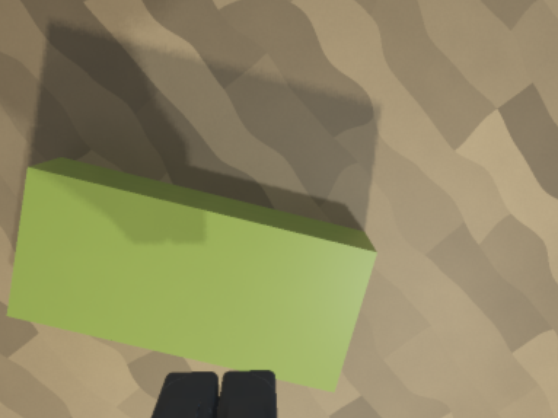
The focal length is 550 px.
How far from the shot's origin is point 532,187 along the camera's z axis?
0.205 meters

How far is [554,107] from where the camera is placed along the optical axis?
19.9 cm

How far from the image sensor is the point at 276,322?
0.186 meters

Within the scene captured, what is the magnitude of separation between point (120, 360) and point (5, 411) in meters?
0.055

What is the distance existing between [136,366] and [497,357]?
0.144m

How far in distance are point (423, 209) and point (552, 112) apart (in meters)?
0.056

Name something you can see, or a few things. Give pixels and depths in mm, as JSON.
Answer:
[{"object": "block", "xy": [188, 273], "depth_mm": 183}]

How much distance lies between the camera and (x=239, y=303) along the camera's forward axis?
18.5 centimetres

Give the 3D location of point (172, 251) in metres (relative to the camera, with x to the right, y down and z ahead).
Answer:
(-0.035, 0.014, 0.181)

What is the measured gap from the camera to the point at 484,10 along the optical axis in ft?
0.631

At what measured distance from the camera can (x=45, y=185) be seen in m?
0.177

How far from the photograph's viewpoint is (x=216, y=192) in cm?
20.6

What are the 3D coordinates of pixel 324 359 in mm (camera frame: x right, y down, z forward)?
(15, 52, 189)

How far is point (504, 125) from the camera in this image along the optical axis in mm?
200
